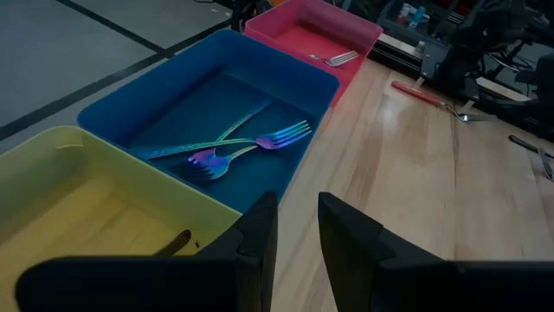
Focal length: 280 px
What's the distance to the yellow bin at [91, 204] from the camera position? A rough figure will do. 25 centimeters
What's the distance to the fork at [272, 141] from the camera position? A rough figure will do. 35 centimeters
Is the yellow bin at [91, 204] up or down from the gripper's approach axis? Down
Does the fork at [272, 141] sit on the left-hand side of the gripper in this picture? Yes
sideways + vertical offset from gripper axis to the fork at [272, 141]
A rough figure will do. 2 centimeters left, 4 centimeters down
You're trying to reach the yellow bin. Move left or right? Left
